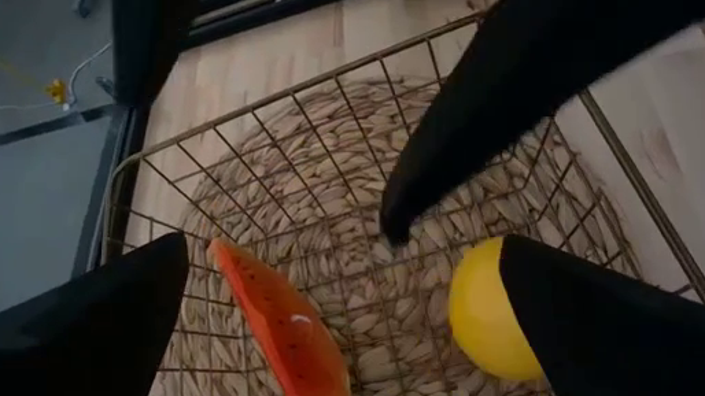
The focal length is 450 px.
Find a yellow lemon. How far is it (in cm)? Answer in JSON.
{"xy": [487, 317], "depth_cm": 23.1}
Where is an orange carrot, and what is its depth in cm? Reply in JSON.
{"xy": [284, 340], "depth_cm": 27.3}
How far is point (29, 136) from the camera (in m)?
2.284
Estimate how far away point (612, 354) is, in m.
0.074
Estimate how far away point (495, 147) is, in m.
0.076
